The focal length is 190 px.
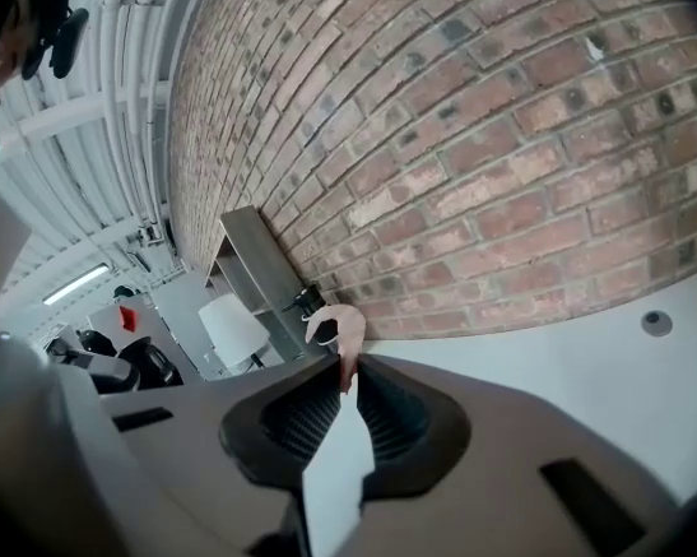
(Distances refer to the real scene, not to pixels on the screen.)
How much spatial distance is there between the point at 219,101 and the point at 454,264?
905 millimetres

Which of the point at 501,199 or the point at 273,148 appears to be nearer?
the point at 501,199

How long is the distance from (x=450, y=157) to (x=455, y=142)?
0.080 feet

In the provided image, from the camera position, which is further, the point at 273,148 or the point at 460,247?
the point at 273,148

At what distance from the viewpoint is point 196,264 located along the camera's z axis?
199.8cm

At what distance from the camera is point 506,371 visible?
0.852 feet

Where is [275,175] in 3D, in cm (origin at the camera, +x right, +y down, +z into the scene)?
(-20.3, -28.6, 47.2)

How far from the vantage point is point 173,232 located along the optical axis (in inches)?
96.40

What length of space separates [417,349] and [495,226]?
1.066 ft

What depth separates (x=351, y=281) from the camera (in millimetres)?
513

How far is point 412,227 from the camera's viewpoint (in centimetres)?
33.9

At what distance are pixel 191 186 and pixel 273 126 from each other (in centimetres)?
102.4

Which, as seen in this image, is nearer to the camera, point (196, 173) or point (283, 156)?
point (283, 156)

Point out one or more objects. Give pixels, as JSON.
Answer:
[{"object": "shrimp", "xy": [352, 325]}]

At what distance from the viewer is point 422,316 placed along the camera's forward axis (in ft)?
1.42

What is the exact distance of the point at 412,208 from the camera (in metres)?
0.32

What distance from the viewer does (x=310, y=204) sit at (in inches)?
17.95

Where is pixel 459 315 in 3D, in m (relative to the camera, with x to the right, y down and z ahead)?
(0.233, 0.080, 0.373)
